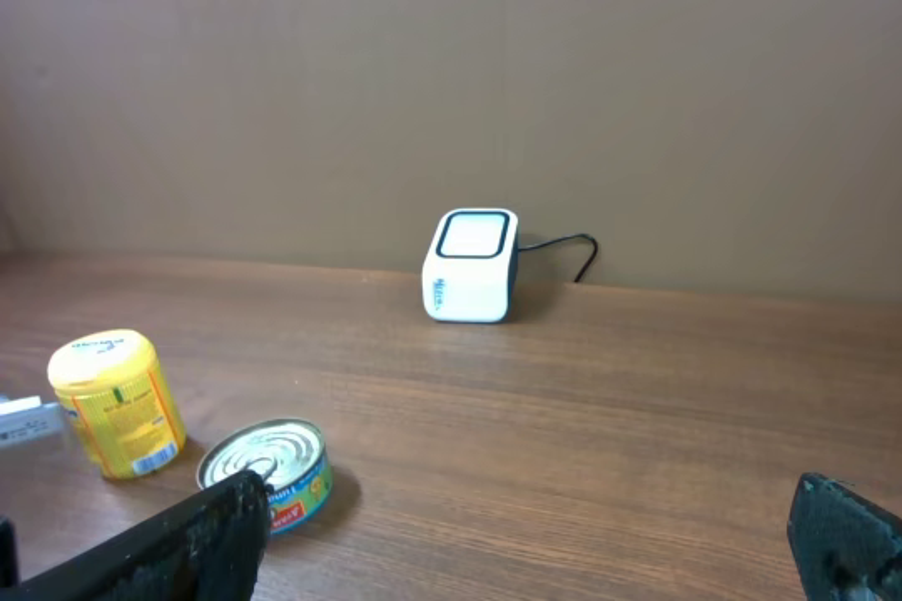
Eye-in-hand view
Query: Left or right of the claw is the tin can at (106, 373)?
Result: Left.
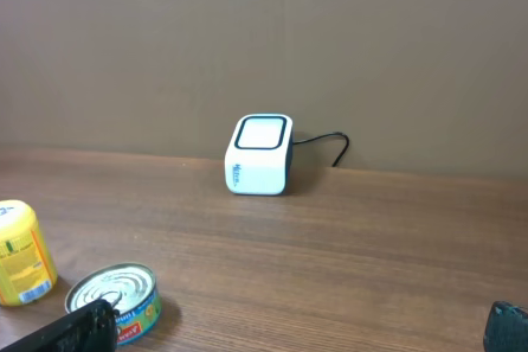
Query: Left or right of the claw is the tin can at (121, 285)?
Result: Left.
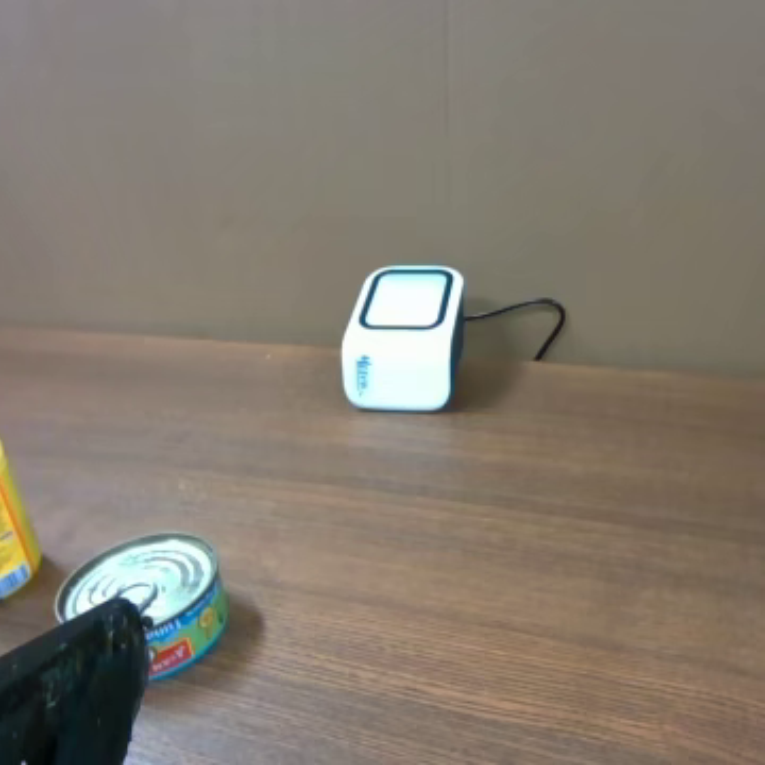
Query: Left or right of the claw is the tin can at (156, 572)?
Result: Left.
